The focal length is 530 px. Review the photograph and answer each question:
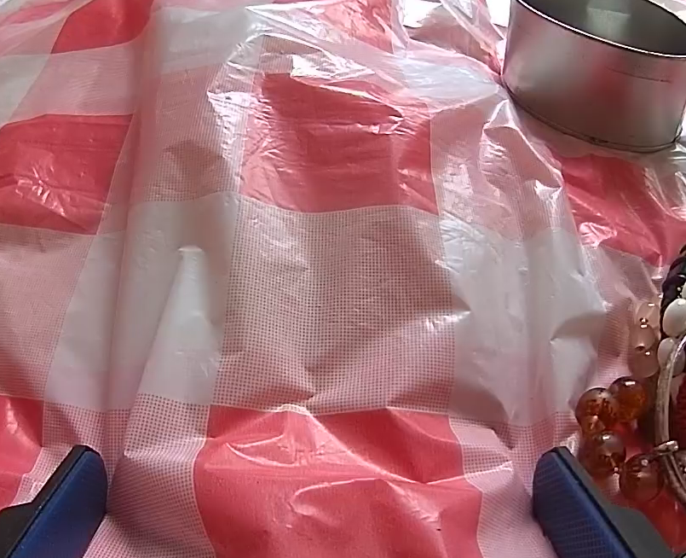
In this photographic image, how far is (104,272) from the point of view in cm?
13.4

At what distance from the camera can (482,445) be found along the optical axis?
10.7 centimetres

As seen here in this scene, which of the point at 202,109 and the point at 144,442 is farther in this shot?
the point at 202,109

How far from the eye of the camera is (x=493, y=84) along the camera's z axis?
0.213 meters

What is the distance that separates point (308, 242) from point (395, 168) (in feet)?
0.125

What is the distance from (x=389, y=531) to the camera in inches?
3.35

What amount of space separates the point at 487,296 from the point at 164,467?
89 millimetres

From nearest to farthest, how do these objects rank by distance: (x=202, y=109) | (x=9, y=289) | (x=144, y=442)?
(x=144, y=442), (x=9, y=289), (x=202, y=109)

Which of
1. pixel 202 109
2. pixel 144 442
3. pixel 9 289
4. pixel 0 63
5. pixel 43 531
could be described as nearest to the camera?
pixel 43 531

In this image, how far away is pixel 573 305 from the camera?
137 millimetres

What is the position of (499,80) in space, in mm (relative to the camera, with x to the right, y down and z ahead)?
(75, -95, 231)

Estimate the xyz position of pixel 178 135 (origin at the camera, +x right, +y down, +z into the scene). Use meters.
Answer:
(-0.051, -0.046, 0.155)

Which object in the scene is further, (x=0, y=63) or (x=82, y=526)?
(x=0, y=63)

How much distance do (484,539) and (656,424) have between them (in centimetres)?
5.6

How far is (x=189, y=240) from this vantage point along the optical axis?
0.442 feet

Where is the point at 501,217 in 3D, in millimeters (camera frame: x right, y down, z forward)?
(47, -18, 152)

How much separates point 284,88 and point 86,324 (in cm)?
9.5

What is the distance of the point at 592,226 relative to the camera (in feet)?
0.516

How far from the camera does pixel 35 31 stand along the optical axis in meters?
0.219

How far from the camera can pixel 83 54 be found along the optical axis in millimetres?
200

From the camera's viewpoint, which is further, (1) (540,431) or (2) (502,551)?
(1) (540,431)

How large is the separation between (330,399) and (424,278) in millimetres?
42

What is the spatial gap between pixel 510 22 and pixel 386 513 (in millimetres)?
211
